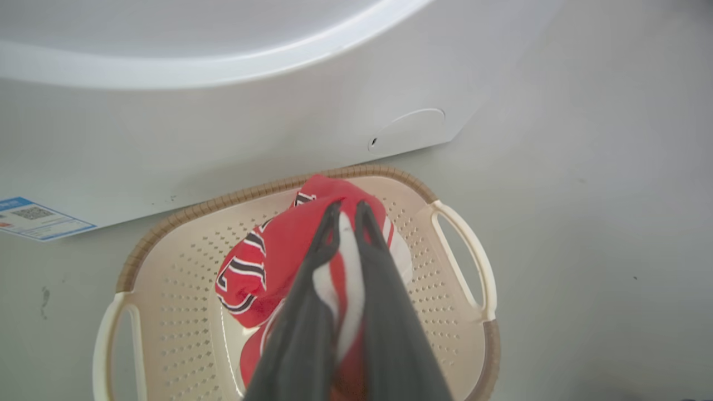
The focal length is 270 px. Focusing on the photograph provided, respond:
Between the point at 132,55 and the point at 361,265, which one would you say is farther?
the point at 132,55

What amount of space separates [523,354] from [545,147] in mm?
378

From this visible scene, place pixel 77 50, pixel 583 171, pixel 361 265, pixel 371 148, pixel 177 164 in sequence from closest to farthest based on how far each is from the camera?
pixel 361 265
pixel 77 50
pixel 177 164
pixel 371 148
pixel 583 171

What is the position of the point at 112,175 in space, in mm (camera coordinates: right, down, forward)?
(-241, -18, 267)

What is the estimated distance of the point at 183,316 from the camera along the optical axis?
0.966ft

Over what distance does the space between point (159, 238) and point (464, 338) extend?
296 millimetres

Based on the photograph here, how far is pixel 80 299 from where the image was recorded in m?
0.34

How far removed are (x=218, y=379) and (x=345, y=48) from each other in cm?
38.1

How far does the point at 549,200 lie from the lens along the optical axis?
0.48m

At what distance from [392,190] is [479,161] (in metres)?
0.27

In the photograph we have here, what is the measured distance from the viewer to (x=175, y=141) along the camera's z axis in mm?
253

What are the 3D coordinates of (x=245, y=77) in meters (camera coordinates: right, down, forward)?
(-0.086, -0.092, 0.217)

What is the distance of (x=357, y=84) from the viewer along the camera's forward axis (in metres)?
0.26

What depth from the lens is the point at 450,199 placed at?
1.514 feet

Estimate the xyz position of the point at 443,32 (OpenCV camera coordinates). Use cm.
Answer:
(7.7, -13.9, 23.5)

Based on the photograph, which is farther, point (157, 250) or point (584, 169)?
point (584, 169)

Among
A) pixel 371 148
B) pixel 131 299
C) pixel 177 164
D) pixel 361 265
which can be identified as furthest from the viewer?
pixel 371 148

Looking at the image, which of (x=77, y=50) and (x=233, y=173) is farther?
(x=233, y=173)

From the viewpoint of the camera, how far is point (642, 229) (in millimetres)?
475

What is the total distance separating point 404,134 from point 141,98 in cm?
29.6

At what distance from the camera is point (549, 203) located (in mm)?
479

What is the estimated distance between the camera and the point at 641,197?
0.50 m

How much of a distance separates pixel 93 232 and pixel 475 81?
0.54 m
